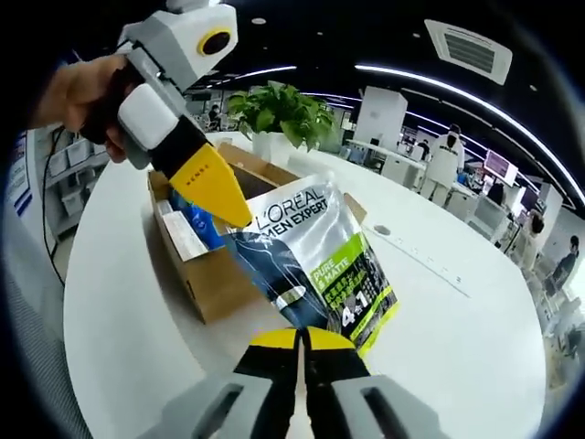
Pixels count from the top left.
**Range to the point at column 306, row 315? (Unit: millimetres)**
117 millimetres.

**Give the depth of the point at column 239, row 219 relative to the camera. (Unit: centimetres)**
9.5 centimetres.

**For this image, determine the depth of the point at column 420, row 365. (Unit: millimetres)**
157 millimetres.

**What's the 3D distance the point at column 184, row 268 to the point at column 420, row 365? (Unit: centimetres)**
26.0 centimetres.

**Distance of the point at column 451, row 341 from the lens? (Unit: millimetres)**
182 millimetres.

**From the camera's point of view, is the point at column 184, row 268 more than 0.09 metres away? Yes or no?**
Yes.

